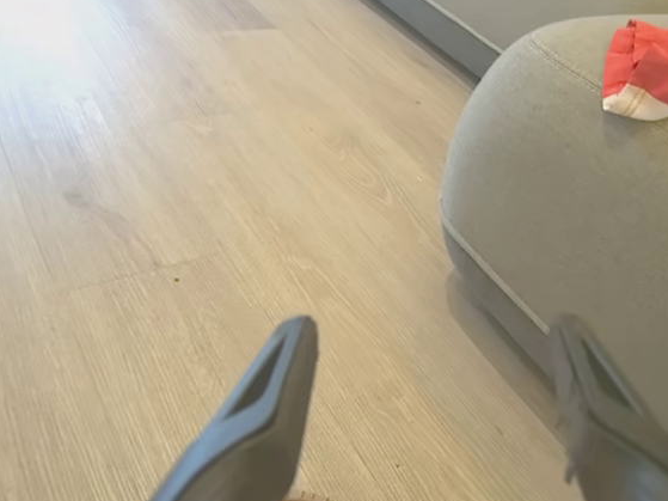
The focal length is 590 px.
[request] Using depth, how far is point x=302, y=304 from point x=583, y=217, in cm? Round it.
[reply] 35 centimetres
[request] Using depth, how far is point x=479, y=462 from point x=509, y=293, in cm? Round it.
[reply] 18 centimetres
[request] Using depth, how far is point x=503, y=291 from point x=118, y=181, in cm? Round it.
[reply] 54 centimetres
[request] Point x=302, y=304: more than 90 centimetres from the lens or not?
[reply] no
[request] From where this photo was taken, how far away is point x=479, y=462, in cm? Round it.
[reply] 57 centimetres
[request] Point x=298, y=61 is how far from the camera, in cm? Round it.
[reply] 120 centimetres
